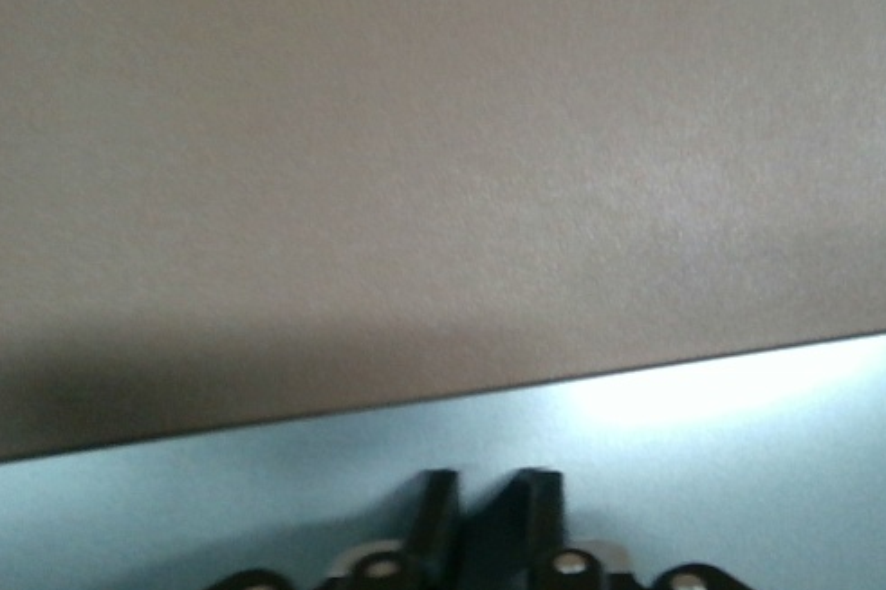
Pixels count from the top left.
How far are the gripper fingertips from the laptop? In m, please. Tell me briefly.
The laptop is located 0.092 meters from the end effector's fingertips.
